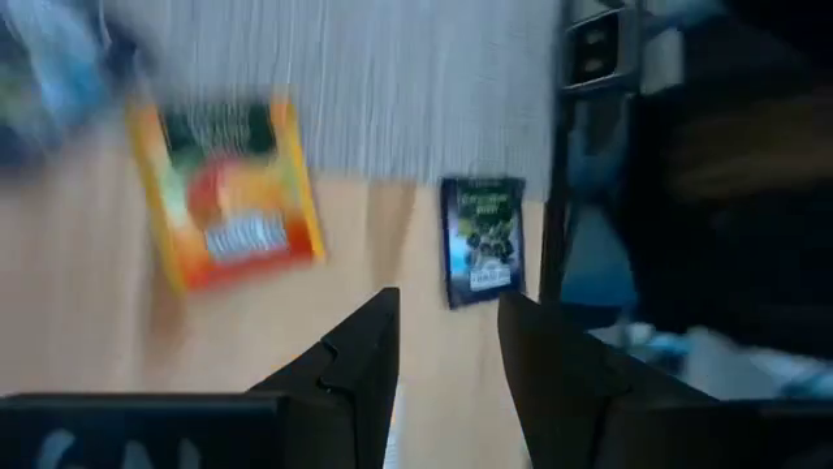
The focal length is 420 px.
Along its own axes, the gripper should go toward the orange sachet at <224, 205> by 9.0cm left and 0.9cm up.
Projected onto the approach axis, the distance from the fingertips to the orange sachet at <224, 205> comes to 7.0cm.
